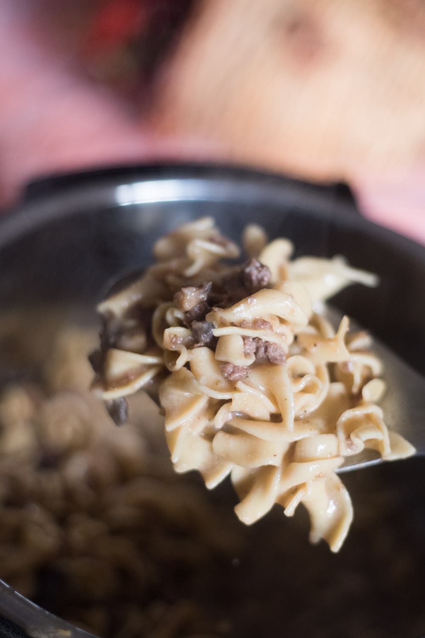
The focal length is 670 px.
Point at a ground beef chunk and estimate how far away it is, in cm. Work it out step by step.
Pixel: (264, 351)
Edge pixels: (244, 342), (285, 360)
Apparent size = √((285 − 244)² + (360 − 342)²) = 45 px
Actual size ≈ 1.5 cm
Distance = focal length × actual size / apparent size = 670 × 1.5 / 45 = 22.3 cm
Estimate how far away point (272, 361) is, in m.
0.225
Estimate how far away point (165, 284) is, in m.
0.259
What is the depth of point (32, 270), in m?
0.297
